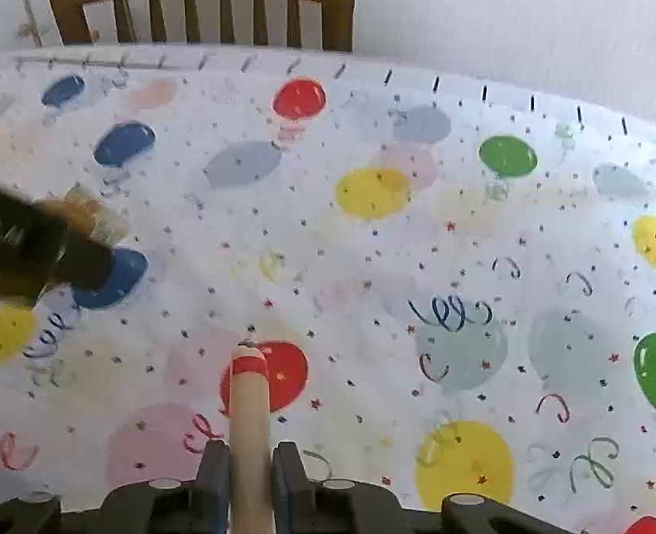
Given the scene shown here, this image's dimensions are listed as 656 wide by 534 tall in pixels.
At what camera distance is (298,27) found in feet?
2.451

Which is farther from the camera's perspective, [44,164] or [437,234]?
[44,164]

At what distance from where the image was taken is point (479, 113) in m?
0.409

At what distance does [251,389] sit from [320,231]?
180 millimetres

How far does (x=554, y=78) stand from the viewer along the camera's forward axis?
104.8cm

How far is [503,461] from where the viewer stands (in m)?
0.224

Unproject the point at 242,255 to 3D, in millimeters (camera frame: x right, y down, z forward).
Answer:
(-44, -6, 308)

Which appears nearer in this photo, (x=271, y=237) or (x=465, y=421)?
(x=465, y=421)

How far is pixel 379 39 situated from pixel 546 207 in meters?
0.854

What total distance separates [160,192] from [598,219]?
26.6 cm

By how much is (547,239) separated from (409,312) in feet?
0.330

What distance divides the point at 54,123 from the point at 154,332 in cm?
24.4

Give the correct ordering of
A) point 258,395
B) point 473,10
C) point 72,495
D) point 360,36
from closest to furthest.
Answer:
point 258,395, point 72,495, point 473,10, point 360,36

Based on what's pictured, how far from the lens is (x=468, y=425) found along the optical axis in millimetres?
237

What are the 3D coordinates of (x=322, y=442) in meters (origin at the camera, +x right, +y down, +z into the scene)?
(-0.001, 0.070, 0.232)

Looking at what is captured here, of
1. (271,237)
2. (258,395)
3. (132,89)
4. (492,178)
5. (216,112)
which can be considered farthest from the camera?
(132,89)

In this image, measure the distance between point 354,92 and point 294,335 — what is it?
0.227 meters

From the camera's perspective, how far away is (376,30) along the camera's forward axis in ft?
3.531

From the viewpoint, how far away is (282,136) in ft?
1.276

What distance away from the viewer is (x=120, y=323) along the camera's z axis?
0.276 m

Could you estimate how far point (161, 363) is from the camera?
0.850 ft

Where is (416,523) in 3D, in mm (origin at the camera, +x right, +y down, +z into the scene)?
(15, 39, 84)

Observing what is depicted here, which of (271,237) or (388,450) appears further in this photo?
(271,237)
